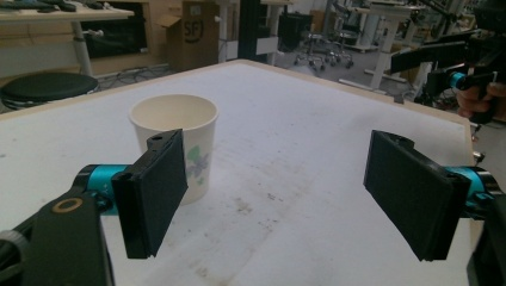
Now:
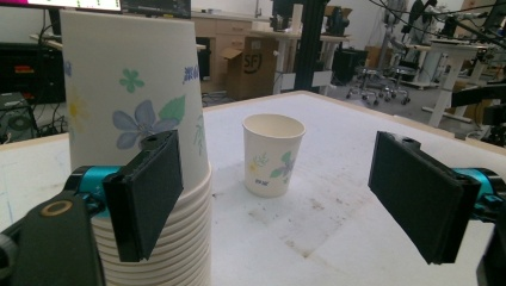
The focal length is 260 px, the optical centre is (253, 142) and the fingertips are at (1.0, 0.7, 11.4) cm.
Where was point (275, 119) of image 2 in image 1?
[180, 103]
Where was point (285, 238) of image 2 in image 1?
[197, 265]
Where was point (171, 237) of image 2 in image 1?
out of view
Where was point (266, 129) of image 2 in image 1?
[165, 119]
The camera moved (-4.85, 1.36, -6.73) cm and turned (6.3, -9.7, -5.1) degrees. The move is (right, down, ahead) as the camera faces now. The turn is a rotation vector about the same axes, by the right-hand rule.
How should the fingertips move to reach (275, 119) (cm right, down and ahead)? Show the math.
In image 1: (180, 103)
Lens distortion: small
Corrected for the turn = (180, 103) rotated by (-6.3, 9.7, 5.1) degrees = (229, 129)
Shift in x = 229 - 275 = -46 px
Pixels from centre = 229 - 253 = -24 px
Depth = (focal length × move right - pixels from centre × move ahead) / shift = (260 × (-4.85) - (-24) × (-6.73)) / (-46) = (-1261 - 161.52) / (-46) = -1422.52 / (-46) = 30.9 cm
Right of the camera = (x - centre x) × depth / focal length = (275 - 253) × 30.9 / 260 = 2.6 cm
Down from the camera = (y - centre y) × depth / focal length = (119 - 142) × 30.9 / 260 = -2.7 cm
From the fingertips = (right, down, depth) - fingertips = (2.6, -2.7, 30.9) - (1.0, 0.7, 11.4) = (1.6, -3.4, 19.5) cm
Between the fingers? no
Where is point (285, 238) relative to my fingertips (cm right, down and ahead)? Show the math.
In image 1: (197, 265)
Lens distortion: small
Corrected for the turn = (197, 265) rotated by (-6.3, 9.7, 5.1) degrees = (228, 294)
Shift in x = 228 - 285 = -57 px
Pixels from centre = 228 - 253 = -25 px
Depth = (focal length × move right - pixels from centre × move ahead) / shift = (260 × (-4.85) - (-25) × (-6.73)) / (-57) = (-1261 - 168.25) / (-57) = -1429.25 / (-57) = 25.1 cm
Right of the camera = (x - centre x) × depth / focal length = (285 - 253) × 25.1 / 260 = 3.1 cm
Down from the camera = (y - centre y) × depth / focal length = (238 - 142) × 25.1 / 260 = 9.3 cm
From the fingertips = (right, down, depth) - fingertips = (3.1, 9.3, 25.1) - (1.0, 0.7, 11.4) = (2.1, 8.6, 13.7) cm
Between the fingers? no
